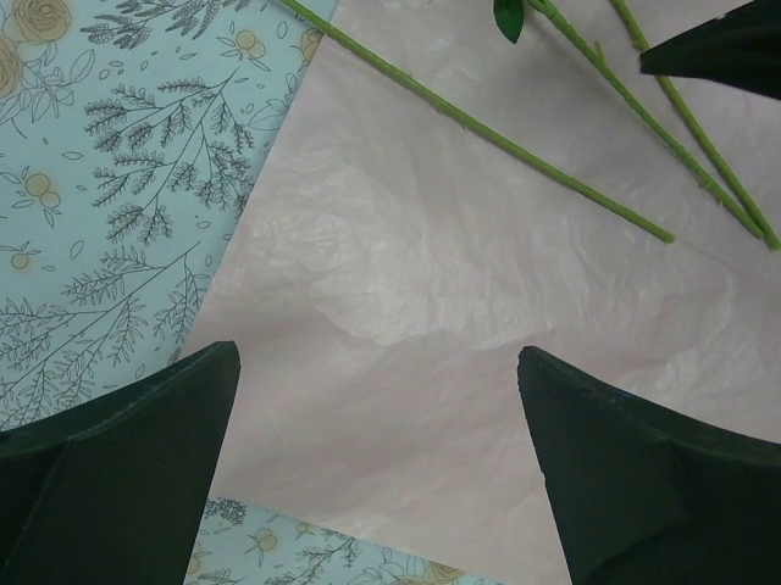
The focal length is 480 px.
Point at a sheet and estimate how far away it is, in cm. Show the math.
Location: (399, 256)
Opposite edges: (433, 559), (584, 63)
Span in pixels = √((584 - 433)² + (559 - 63)²) = 518 px
Real span ≈ 33.9 cm
Depth = focal length · real span / span in pixels = 480 · 33.9 / 518 = 31.4 cm
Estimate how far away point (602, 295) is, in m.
0.321
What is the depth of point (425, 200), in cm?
29.4
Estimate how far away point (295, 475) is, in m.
0.290
